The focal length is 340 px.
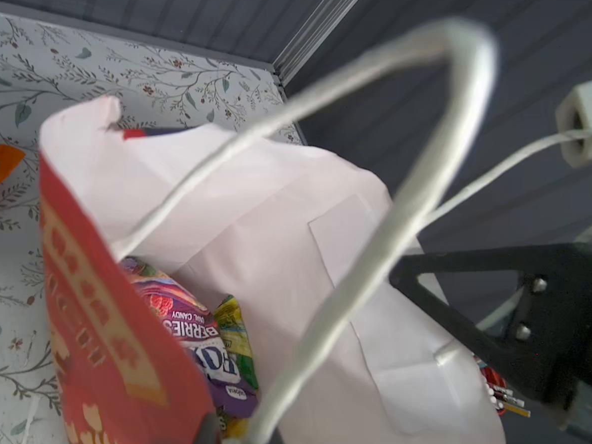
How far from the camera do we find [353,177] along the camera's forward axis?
20.6 centimetres

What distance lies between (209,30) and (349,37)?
0.899 ft

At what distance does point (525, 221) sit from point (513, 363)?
0.459 meters

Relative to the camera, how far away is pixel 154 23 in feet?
1.779

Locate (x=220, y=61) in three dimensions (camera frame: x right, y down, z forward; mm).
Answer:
(-145, -278, 627)

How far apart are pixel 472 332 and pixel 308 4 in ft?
2.221

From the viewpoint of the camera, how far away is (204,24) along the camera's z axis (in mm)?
597

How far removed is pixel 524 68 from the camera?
0.546m

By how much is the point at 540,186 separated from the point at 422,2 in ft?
1.081

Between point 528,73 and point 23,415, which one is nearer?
point 23,415

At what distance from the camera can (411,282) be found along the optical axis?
20.1 cm

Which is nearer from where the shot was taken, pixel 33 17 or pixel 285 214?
pixel 285 214

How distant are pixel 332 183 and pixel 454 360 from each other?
11.2 cm

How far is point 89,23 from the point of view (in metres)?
0.460

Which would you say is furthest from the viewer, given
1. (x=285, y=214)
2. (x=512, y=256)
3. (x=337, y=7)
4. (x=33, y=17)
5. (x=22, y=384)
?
(x=337, y=7)

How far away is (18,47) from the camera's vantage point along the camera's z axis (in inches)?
14.28

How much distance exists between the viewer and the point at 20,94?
0.342 metres

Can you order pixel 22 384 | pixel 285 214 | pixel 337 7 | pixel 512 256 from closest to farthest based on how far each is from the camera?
pixel 512 256, pixel 285 214, pixel 22 384, pixel 337 7

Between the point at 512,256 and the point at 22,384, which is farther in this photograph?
the point at 22,384

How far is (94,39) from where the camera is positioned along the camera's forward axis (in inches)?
17.55

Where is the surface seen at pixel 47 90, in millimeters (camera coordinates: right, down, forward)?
(-301, -149, 367)

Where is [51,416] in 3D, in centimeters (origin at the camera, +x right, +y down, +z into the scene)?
(-21.1, 15.8, 25.1)

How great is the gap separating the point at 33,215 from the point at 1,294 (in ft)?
0.266
